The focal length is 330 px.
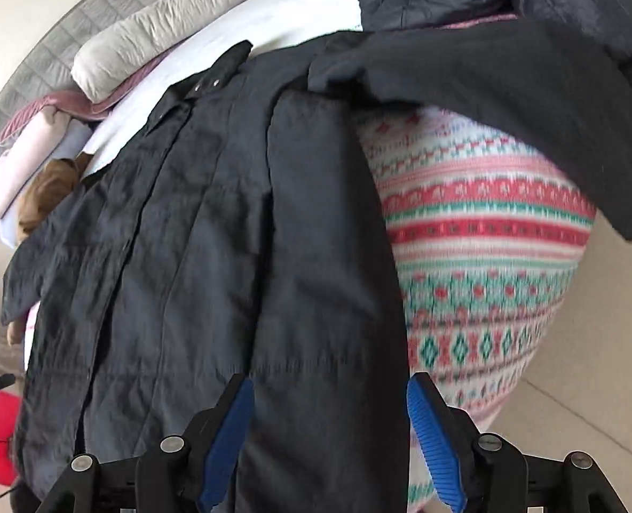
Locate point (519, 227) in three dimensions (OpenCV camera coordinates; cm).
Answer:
(12.1, -2.0, 16.9)

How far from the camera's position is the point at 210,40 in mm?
884

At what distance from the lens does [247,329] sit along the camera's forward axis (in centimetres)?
18.8

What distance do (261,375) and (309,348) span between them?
0.03m

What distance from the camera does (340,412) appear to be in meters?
0.14

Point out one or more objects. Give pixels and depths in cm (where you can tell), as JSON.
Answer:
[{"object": "patterned bed cover", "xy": [480, 251], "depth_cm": 17.0}, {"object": "pillows", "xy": [155, 33]}]

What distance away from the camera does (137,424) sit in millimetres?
194

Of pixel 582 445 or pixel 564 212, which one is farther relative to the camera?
pixel 582 445

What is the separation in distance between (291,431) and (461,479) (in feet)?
0.34

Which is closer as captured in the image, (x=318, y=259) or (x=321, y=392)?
(x=321, y=392)

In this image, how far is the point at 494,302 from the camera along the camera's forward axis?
0.524 feet

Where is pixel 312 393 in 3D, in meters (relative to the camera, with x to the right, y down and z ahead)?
(-0.002, 0.067, 0.150)

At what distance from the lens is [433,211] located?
19.8 cm

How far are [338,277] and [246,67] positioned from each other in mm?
375

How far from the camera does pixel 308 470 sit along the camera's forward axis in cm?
12.7

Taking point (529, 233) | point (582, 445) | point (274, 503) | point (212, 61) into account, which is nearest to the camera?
point (274, 503)

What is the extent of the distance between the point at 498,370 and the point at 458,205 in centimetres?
10.3

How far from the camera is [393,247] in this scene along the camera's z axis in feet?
0.66
